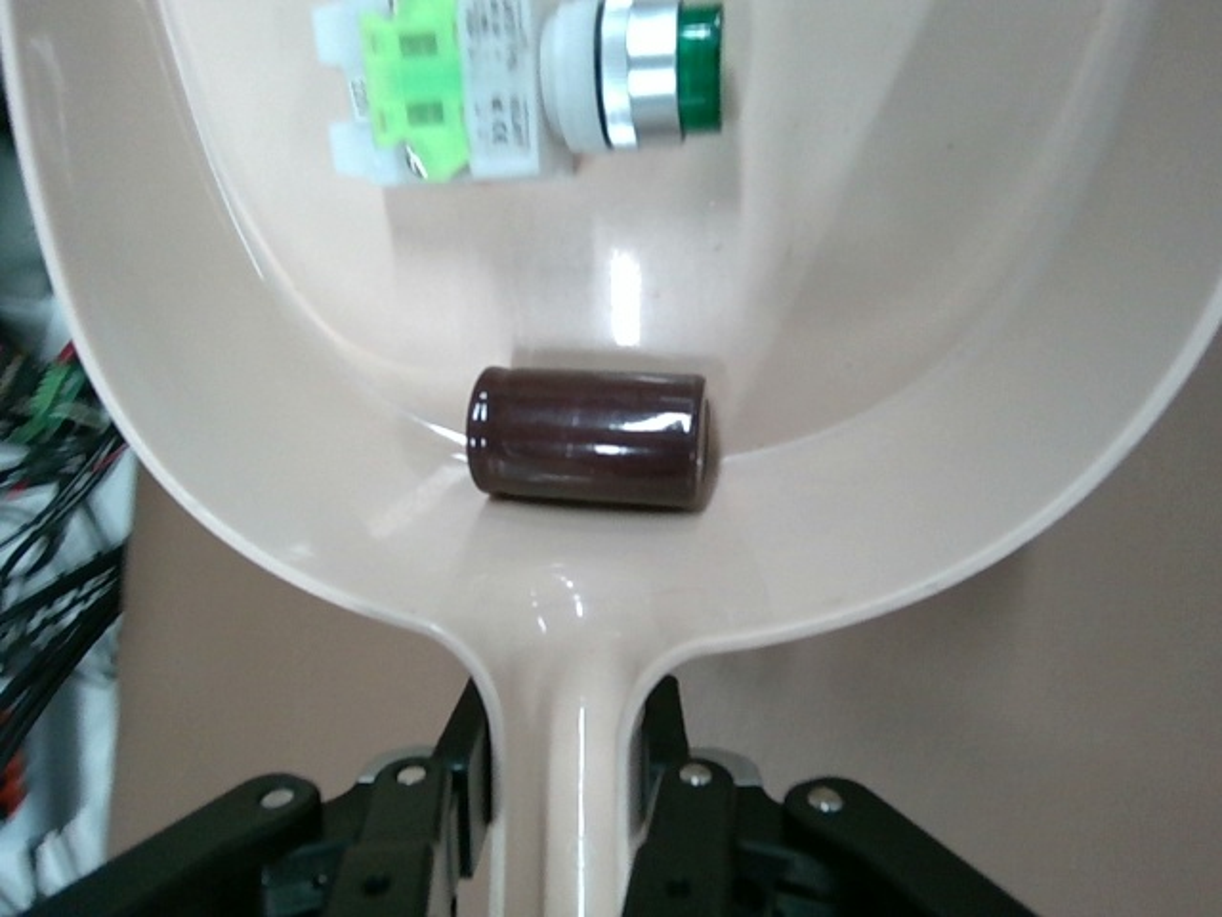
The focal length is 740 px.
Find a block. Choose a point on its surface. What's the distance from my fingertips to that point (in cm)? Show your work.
Where the fingertips would meet: pixel (570, 746), depth ≈ 16.4 cm
Block: pixel (590, 440), depth ≈ 17.2 cm
Ahead = object depth − fingertip depth = 17.2 − 16.4 = 0.8 cm
Right of the fingertips ≈ 0.4 cm
Down from the fingertips ≈ -6.8 cm
Total distance = √(ahead² + right² + down²) = √(0.8² + 0.4² + (-6.8)²) = 6.9 cm
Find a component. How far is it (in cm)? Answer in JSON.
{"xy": [518, 75], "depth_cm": 15.6}
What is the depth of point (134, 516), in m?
0.405
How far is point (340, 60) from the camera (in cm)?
16.1
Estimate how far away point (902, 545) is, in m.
0.142
